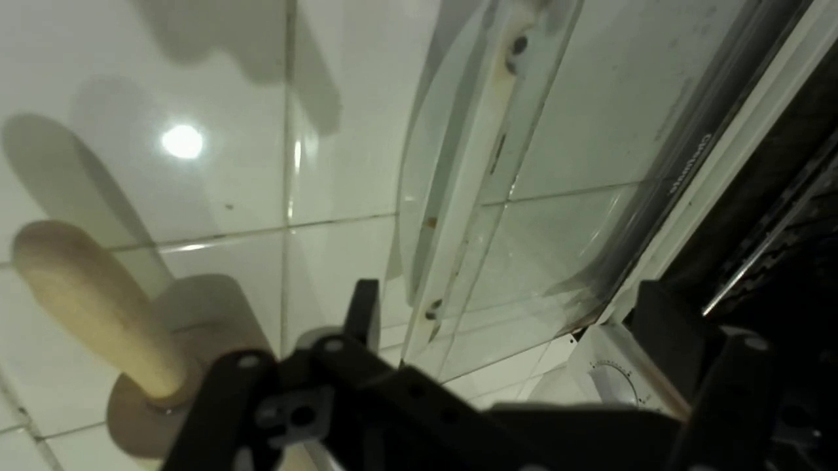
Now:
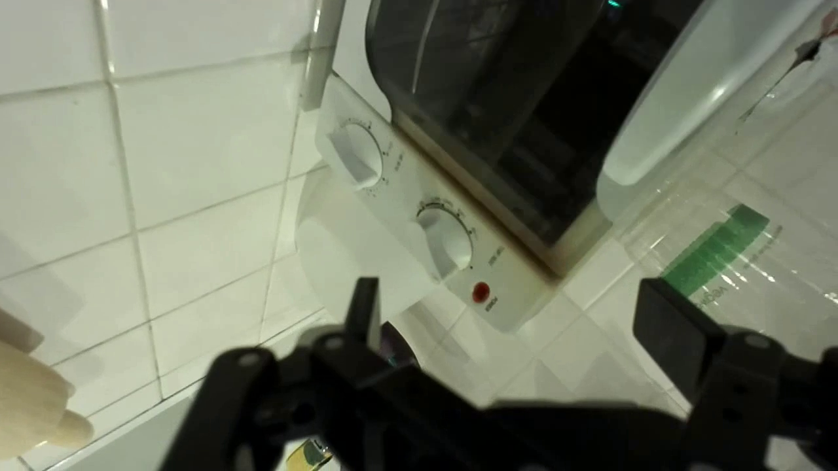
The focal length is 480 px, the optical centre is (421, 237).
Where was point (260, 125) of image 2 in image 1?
[526, 346]
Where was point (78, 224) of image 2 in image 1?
hidden
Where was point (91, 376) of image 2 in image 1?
out of view
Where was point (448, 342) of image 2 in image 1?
out of view
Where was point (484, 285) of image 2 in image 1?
out of view
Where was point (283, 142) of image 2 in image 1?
[537, 355]
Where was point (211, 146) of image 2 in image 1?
[491, 361]
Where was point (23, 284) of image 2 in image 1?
hidden
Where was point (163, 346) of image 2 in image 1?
out of view
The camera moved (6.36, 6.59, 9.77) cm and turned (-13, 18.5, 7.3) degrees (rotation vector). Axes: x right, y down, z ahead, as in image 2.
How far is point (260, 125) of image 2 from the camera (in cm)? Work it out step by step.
Match in image 1: (526, 346)
Lens distortion: small
Without the rotation = (526, 346) rotated by (13, -18.5, -7.3) degrees = (374, 230)
Disparity in x = 374 − 260 = 114 px
Pixels from centre = 374 − 421 = -47 px
Depth = (focal length × move right − pixels from centre × move ahead) ÷ disparity = (480 × 6.36 − (-47) × 9.77) ÷ 114 = (3052.8 − (-459.19)) ÷ 114 = 3511.99 ÷ 114 = 30.8 cm
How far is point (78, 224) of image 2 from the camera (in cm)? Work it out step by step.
Match in image 1: hidden, so can't triangulate
Estimated depth ≈ 26.8 cm
